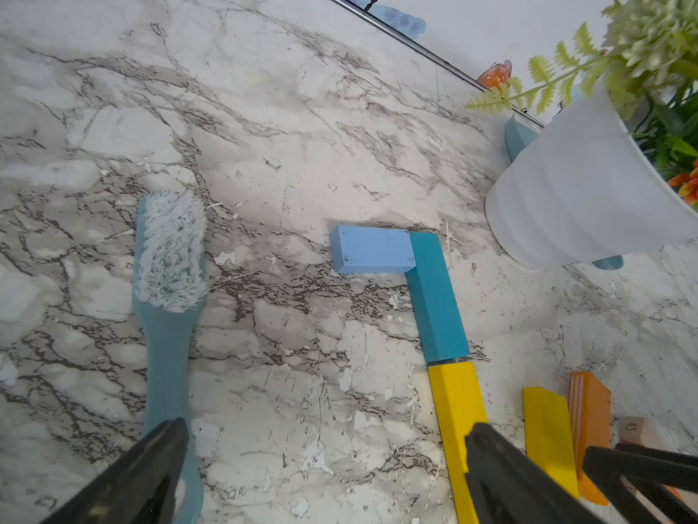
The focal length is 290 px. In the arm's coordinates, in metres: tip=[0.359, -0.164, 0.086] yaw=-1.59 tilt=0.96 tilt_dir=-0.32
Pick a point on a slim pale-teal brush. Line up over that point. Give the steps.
Slim pale-teal brush: pixel (170, 254)
Where the gripper would land: (267, 424)
Error right in the picture ~ -0.061 m
Error up in the picture ~ 0.076 m
Picture right, in the arm's axes = (cos(yaw), sin(yaw)) = (cos(-1.59), sin(-1.59)) = (-0.019, -1.000)
Picture up, in the arm's axes = (-sin(yaw), cos(yaw)) = (1.000, -0.019)
Move = error right * picture right + error up * picture up = -0.061 * (-0.019, -1.000) + 0.076 * (1.000, -0.019) = (0.077, 0.060) m
Target = tip + move = (0.359, -0.164) + (0.077, 0.060) = (0.436, -0.104) m
Length of the move = sqrt(0.077**2 + 0.060**2) = 0.098 m
Already lined up (within 0.02 m)? 0.098 >= 0.02, so no
